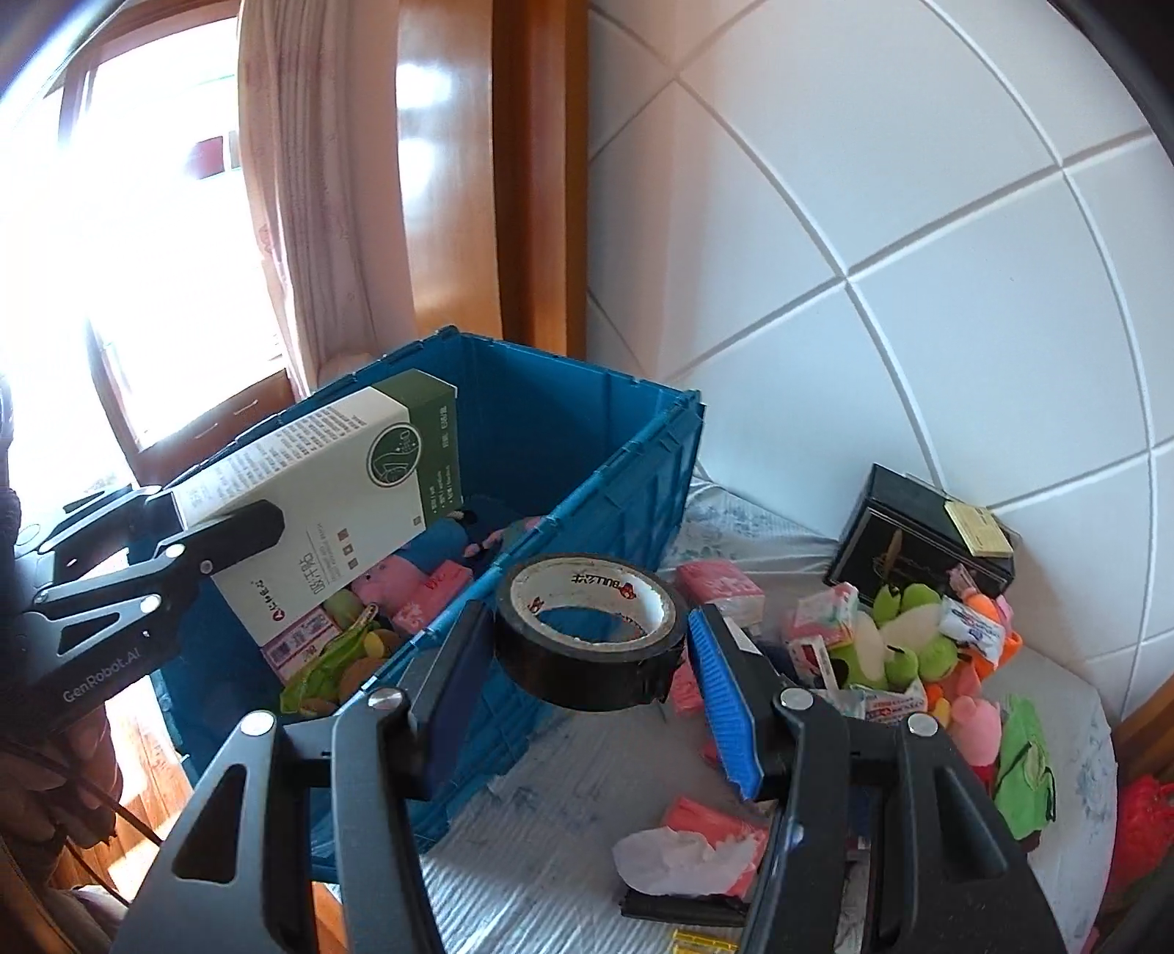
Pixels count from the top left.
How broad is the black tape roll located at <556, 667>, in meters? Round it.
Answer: 0.05
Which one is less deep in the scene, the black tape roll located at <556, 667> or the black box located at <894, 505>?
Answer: black tape roll
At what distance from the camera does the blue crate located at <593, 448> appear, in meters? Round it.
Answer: 0.60
